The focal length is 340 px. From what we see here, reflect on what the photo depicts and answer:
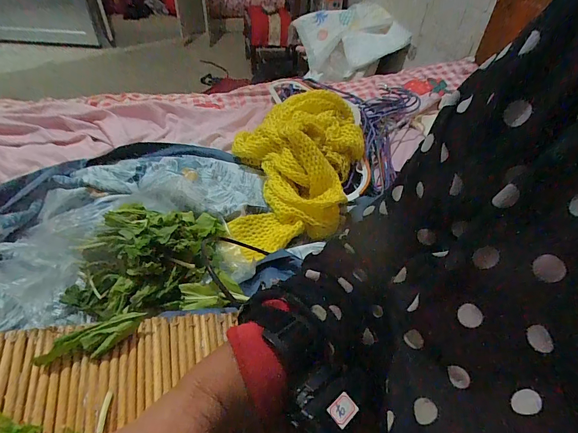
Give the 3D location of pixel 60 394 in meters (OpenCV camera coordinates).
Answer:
(-0.159, 0.123, 0.236)

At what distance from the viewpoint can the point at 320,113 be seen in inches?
24.28

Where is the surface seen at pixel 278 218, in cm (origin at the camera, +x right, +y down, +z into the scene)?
(-1.6, 0.3, 51.8)

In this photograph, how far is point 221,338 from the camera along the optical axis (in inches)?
11.48

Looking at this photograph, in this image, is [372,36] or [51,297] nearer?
[51,297]

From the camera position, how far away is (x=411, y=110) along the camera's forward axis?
0.731 metres

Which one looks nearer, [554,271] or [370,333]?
[554,271]

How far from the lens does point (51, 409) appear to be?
0.229m

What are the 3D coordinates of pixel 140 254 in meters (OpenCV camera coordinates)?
(-0.166, 0.042, 0.381)

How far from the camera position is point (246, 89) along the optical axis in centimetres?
86.6

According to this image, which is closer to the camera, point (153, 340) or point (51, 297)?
point (153, 340)

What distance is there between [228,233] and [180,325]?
208 mm

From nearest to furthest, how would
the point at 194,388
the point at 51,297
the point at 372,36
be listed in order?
the point at 194,388 → the point at 51,297 → the point at 372,36

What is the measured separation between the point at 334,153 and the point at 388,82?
440 mm

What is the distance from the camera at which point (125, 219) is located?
46.4cm

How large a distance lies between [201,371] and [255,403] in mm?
39

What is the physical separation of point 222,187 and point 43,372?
1.220ft

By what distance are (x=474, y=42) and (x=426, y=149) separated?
1291 mm

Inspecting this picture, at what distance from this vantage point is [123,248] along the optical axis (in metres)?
0.395

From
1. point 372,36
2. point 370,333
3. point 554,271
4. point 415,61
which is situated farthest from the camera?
point 372,36

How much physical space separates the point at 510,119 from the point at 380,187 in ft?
1.461

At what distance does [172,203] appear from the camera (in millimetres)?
506

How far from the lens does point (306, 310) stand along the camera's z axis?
0.247 meters
